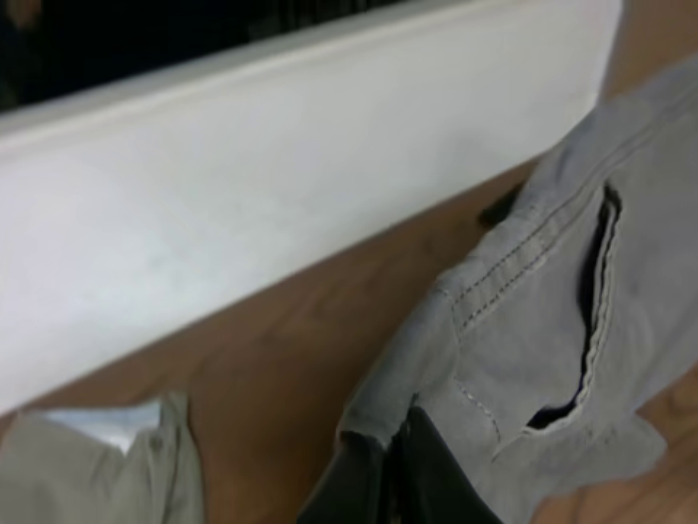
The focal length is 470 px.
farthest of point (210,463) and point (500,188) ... point (500,188)
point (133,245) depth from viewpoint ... 67.7 centimeters
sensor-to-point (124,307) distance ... 72.8 centimeters
